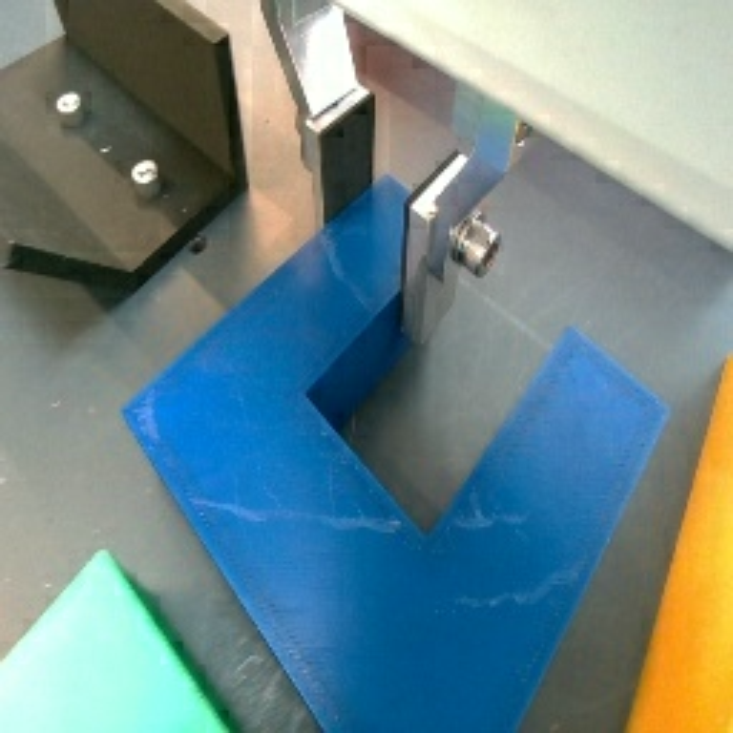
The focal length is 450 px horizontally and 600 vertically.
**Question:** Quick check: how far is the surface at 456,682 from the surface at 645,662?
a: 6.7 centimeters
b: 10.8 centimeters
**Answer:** a

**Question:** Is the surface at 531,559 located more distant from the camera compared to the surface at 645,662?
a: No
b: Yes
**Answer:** a

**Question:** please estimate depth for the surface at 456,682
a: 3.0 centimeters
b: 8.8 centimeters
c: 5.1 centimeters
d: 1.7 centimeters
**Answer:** b

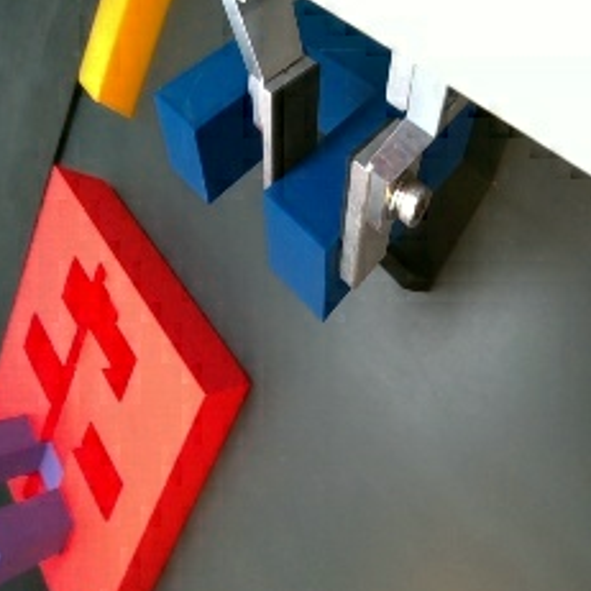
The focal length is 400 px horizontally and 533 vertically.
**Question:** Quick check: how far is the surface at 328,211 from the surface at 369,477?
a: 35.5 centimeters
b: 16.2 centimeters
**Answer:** b

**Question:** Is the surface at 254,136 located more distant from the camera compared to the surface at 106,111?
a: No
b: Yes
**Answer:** a

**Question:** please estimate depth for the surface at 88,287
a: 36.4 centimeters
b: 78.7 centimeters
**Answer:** a

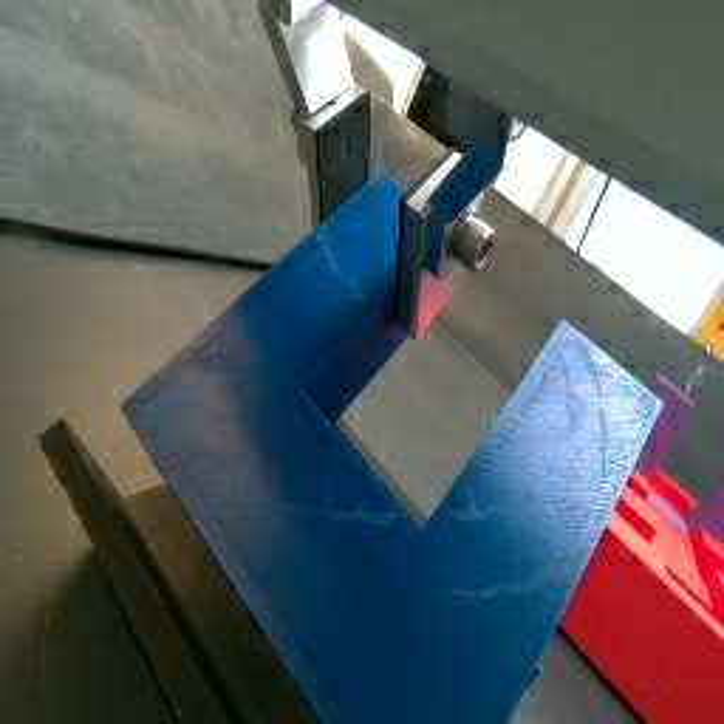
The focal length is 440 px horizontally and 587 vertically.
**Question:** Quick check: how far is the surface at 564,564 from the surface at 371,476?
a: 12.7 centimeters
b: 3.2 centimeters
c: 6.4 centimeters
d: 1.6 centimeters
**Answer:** c

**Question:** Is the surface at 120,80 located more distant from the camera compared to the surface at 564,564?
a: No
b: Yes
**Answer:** b

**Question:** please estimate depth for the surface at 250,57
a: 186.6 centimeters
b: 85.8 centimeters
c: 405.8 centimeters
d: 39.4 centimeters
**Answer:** d

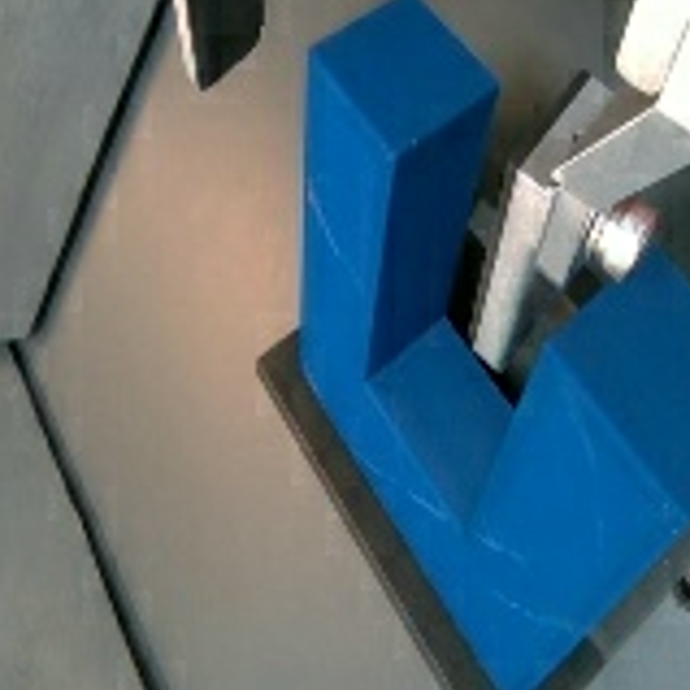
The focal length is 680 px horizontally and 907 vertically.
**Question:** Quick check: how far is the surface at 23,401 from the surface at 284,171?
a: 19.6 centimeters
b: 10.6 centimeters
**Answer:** a

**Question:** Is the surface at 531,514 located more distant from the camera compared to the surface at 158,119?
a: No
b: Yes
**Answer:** a

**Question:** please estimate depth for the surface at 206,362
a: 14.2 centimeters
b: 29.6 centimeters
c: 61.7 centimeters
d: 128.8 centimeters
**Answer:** b

